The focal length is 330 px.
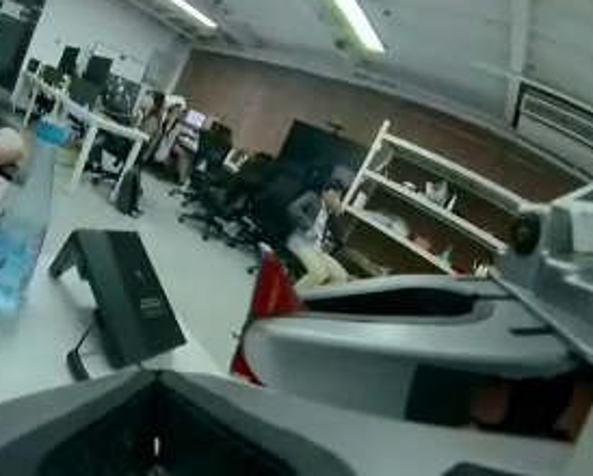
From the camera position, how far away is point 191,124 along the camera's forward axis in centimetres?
486.0

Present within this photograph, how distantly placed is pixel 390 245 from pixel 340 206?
93.0 centimetres

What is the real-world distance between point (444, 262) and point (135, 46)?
5220 millimetres

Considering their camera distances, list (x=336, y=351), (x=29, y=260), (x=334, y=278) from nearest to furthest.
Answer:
(x=336, y=351), (x=29, y=260), (x=334, y=278)

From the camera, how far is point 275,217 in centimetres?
377.9

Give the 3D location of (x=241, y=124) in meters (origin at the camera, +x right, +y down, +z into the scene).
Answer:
(-0.780, -1.774, 4.951)

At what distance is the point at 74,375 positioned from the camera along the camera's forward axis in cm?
27.7

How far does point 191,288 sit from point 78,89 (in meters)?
2.187

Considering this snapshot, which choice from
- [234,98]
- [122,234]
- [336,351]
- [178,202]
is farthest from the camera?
[234,98]

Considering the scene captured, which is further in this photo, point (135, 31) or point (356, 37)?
point (135, 31)

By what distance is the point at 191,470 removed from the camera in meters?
0.088

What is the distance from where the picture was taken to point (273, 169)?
361.3cm

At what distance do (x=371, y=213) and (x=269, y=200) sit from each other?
1.107 metres

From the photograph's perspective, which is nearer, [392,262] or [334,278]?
[334,278]

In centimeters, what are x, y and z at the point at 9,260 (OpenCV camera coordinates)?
(-30.0, 3.1, 25.8)

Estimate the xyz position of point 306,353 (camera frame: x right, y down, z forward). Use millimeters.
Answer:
(4, 36, 105)

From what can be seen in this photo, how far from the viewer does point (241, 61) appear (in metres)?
5.109

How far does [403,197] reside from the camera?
3904 mm

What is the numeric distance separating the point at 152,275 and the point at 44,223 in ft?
0.590

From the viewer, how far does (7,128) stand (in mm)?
659

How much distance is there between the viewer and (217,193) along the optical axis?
3387 mm

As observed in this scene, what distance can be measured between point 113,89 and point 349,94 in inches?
122.72
